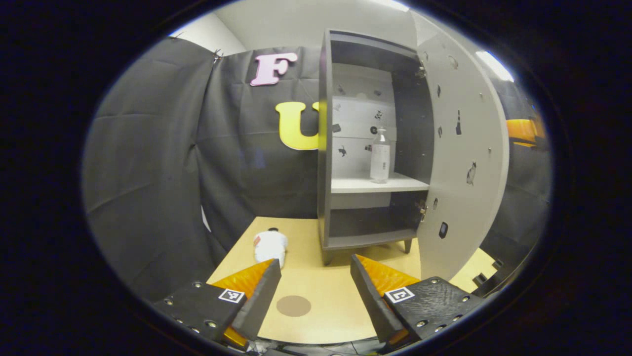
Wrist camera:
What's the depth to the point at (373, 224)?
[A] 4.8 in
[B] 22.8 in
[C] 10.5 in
B
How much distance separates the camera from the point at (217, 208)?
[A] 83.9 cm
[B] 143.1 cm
A
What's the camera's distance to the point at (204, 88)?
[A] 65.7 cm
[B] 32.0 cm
A
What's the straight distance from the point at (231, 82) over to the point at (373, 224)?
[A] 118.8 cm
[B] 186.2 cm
A
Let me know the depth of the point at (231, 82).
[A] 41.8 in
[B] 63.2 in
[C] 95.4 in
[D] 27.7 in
D
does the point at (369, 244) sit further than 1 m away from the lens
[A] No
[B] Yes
A
